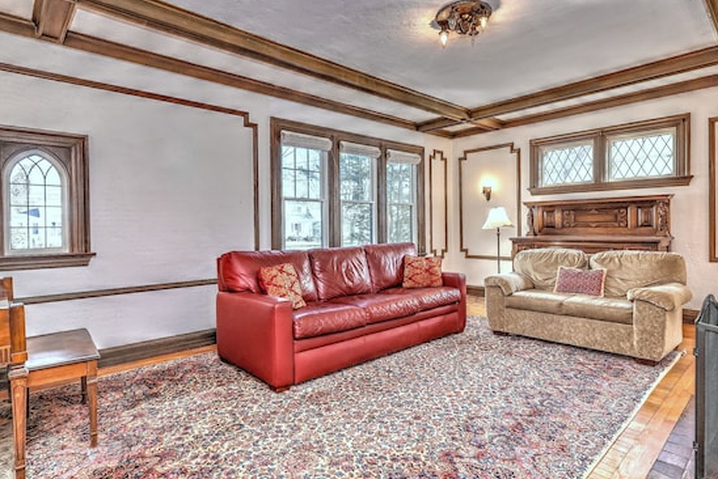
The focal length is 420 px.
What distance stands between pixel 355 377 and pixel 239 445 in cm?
109

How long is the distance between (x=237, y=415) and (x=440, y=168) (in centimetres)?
502

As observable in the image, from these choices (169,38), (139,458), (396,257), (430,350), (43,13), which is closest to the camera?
(139,458)

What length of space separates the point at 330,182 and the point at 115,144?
236 cm

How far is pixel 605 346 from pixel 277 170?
12.0ft

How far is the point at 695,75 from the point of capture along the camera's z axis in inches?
160

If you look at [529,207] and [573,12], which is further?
[529,207]

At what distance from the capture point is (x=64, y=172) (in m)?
3.47

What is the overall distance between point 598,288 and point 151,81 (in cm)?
447

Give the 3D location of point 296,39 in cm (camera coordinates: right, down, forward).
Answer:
(-50, -162, 335)

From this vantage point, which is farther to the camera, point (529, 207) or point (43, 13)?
point (529, 207)

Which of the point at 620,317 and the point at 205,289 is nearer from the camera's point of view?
the point at 620,317

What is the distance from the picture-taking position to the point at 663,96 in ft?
14.6

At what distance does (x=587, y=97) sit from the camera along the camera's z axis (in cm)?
474

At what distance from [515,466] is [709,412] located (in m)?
0.88

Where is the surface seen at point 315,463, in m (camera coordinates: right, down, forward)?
(-0.21, 1.08, 2.05)

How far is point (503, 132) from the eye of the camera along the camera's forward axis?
5964mm

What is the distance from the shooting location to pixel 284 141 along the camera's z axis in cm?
476

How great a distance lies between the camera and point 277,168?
4690 mm

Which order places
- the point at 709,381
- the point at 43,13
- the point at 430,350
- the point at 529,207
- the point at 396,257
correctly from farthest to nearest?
the point at 529,207, the point at 396,257, the point at 430,350, the point at 43,13, the point at 709,381

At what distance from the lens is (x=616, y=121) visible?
4.84 meters

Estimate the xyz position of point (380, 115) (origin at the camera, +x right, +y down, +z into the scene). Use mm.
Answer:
(299, -1670, 5554)

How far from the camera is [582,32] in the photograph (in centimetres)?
318
